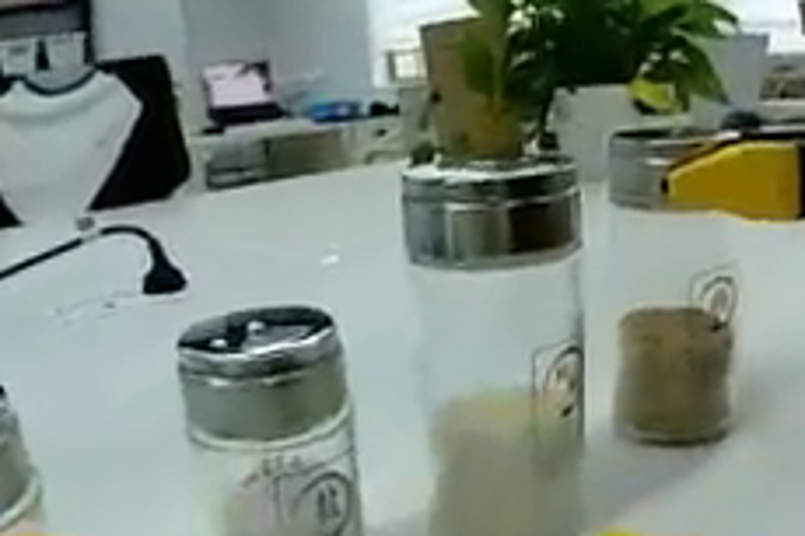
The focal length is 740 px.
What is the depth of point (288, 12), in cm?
531.7
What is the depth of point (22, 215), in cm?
117.5
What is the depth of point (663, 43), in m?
0.91
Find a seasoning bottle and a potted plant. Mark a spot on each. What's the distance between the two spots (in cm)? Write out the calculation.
Seasoning bottle: pixel (260, 369), depth ≈ 17.5 cm
Potted plant: pixel (596, 36), depth ≈ 91.1 cm
Gap across the image ≈ 46.0 cm
Depth gap = 91.1 - 17.5 = 73.6 cm
Total distance = √(gap across the image² + depth gap²) = √(46.0² + 73.6²) = 86.8 cm
